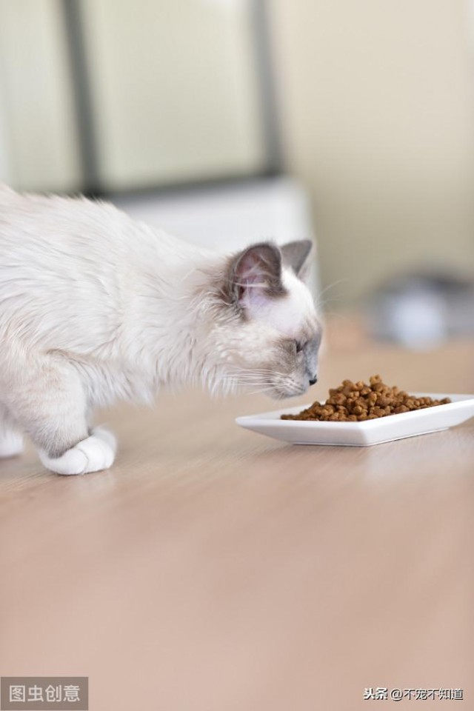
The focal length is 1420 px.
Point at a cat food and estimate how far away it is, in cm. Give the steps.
Pixel: (364, 402)
Edge pixels: (281, 415), (448, 398)
Apparent size = √((448 - 281)² + (415 - 398)²) = 168 px
Physical size ≈ 11.0 cm
Distance = focal length × physical size / apparent size = 1420 × 11.0 / 168 = 93.0 cm
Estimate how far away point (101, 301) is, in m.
0.941
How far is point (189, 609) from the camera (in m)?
0.644
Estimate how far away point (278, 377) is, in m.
0.972
